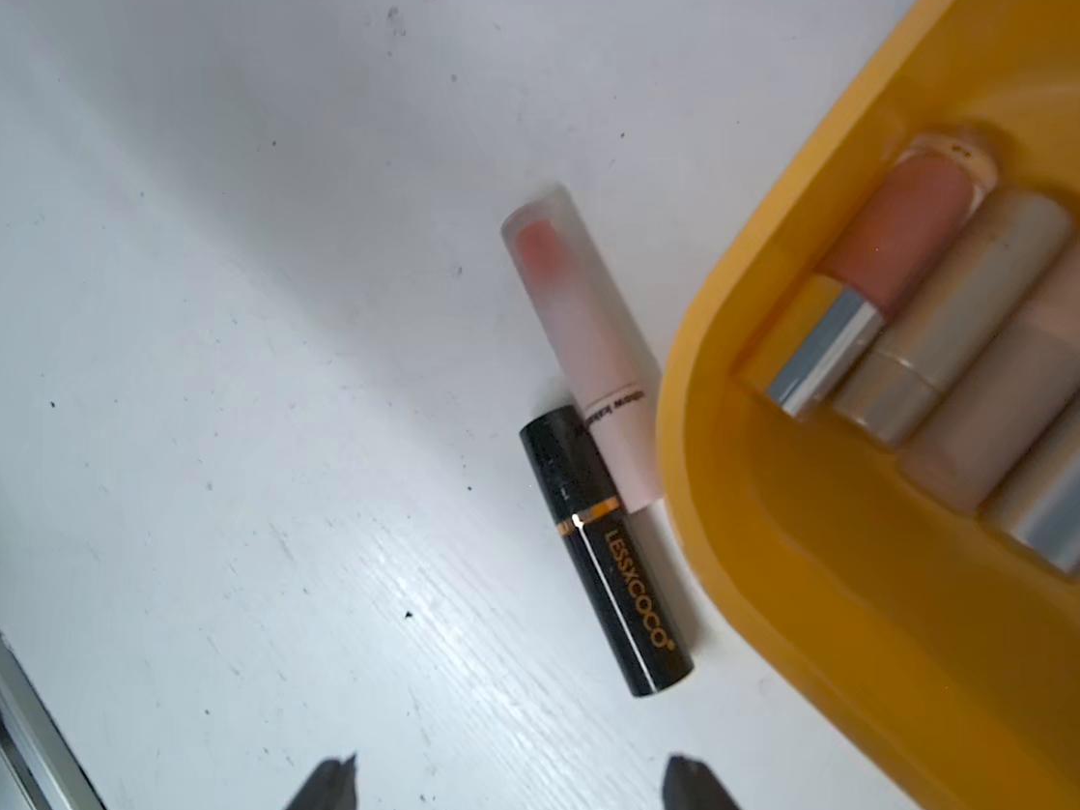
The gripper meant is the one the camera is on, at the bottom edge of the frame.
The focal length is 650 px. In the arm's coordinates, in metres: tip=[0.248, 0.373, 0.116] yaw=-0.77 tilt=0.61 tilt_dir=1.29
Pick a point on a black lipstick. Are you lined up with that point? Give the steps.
Black lipstick: pixel (603, 547)
Spot straight below the gripper: (606, 642)
Error right in the image: about 0.000 m
Error up in the image: about 0.025 m
Image right, in the arm's axes = (cos(yaw), sin(yaw)) = (cos(-0.77), sin(-0.77)) = (0.718, -0.696)
Image up, in the arm's axes = (-sin(yaw), cos(yaw)) = (0.696, 0.718)
Move = error right * image right + error up * image up = 0.000 * (0.718, -0.696) + 0.025 * (0.696, 0.718) = (0.017, 0.018) m
New position = tip + move = (0.248, 0.373) + (0.017, 0.018) = (0.265, 0.391) m
Distance to move = sqrt(0.017^2 + 0.018^2) = 0.025 m
Lined up (within 0.02 m)? 0.025 >= 0.02, so no
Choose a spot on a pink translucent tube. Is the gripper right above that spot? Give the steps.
Pink translucent tube: pixel (585, 343)
Spot straight below the gripper: (606, 642)
Error right in the image: about -0.005 m
Error up in the image: about 0.080 m
Image right, in the arm's axes = (cos(yaw), sin(yaw)) = (cos(-0.77), sin(-0.77)) = (0.718, -0.696)
Image up, in the arm's axes = (-sin(yaw), cos(yaw)) = (0.696, 0.718)
Move = error right * image right + error up * image up = -0.005 * (0.718, -0.696) + 0.080 * (0.696, 0.718) = (0.052, 0.061) m
New position = tip + move = (0.248, 0.373) + (0.052, 0.061) = (0.300, 0.434) m
Distance to move = sqrt(0.052^2 + 0.061^2) = 0.080 m
Lined up (within 0.02 m)? 0.080 >= 0.02, so no
